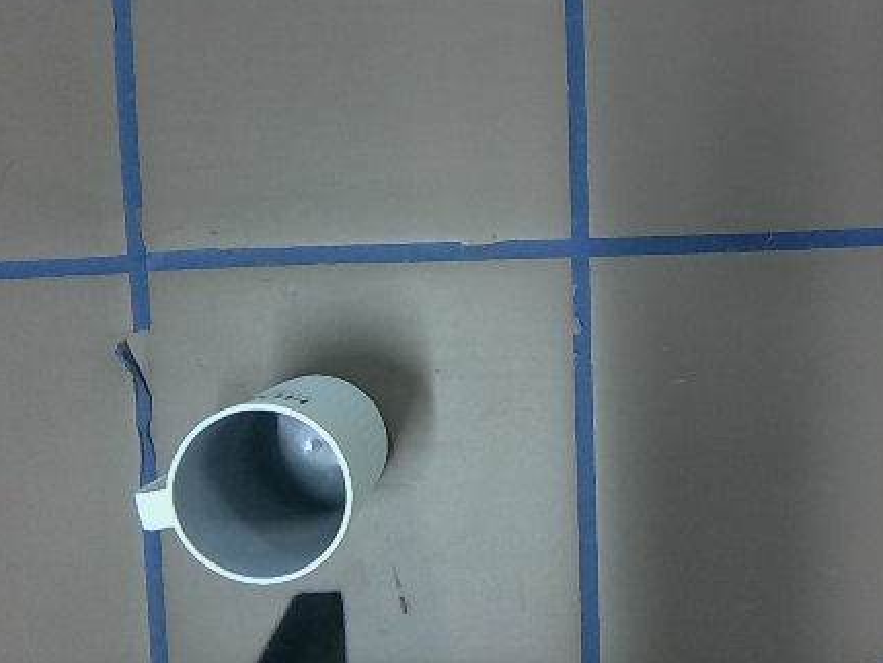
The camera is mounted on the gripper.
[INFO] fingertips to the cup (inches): 15
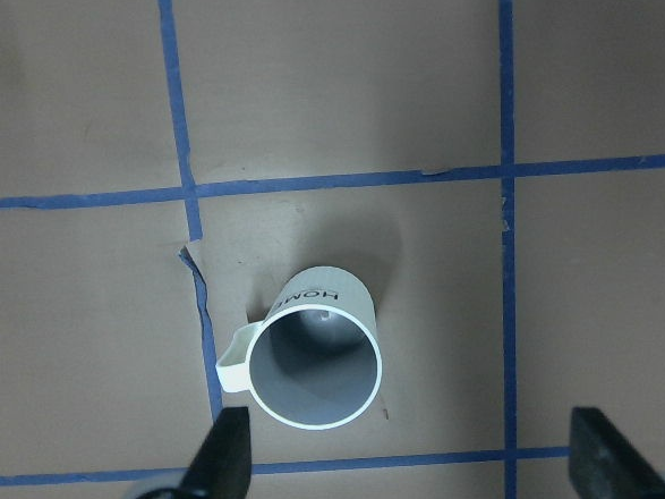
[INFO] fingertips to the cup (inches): 9
